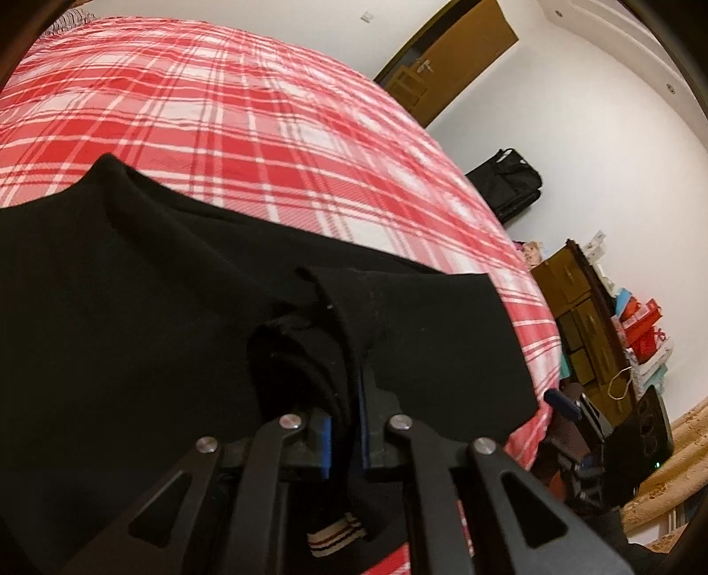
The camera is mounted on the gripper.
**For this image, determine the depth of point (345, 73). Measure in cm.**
Roughly 78.3 centimetres.

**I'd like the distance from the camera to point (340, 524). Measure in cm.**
Point (340, 524) sits about 9.6 centimetres away.

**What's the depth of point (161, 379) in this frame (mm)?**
About 84 millimetres from the camera.

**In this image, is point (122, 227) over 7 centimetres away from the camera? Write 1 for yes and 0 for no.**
1

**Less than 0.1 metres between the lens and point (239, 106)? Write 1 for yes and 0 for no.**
0

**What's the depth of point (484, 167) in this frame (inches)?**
Close to 75.6 inches.

